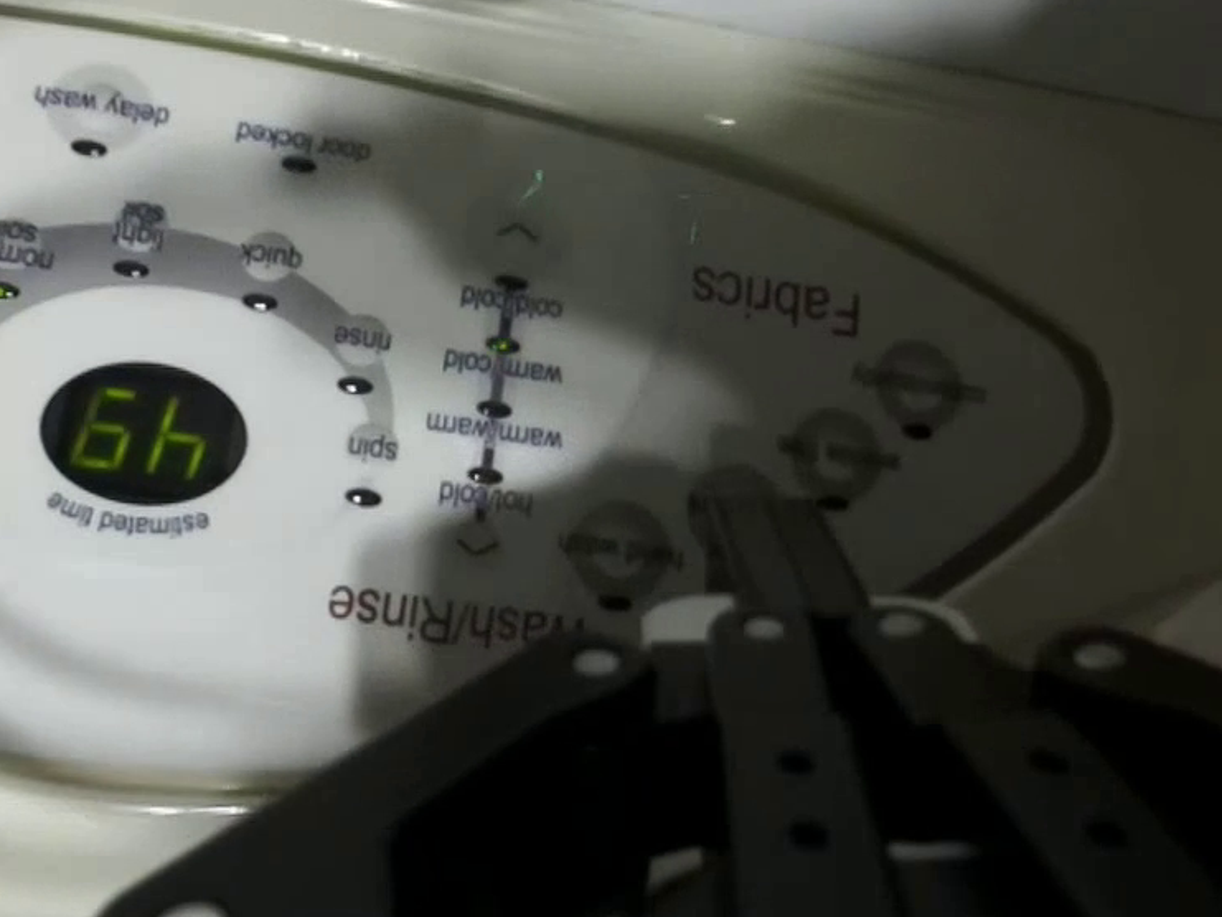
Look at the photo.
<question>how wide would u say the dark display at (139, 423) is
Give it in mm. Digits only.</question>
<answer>34</answer>
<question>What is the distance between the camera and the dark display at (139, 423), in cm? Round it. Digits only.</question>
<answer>21</answer>
